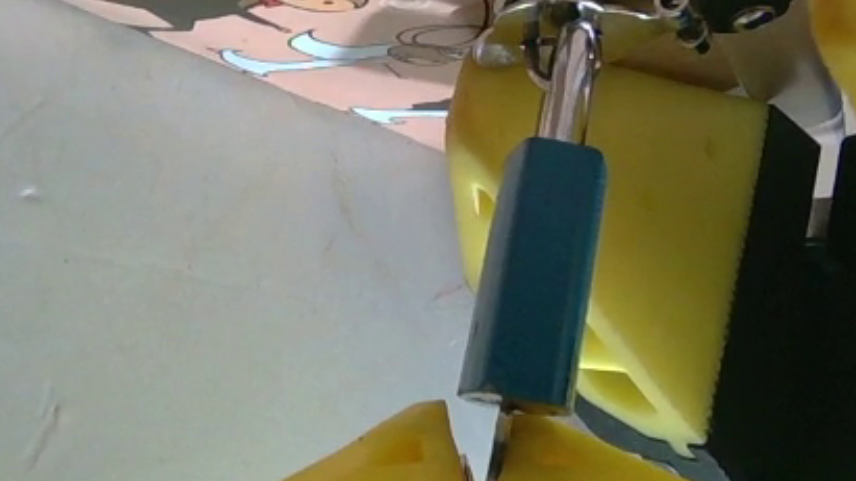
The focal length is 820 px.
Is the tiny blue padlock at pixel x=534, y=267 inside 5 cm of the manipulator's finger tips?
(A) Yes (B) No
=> (A) Yes
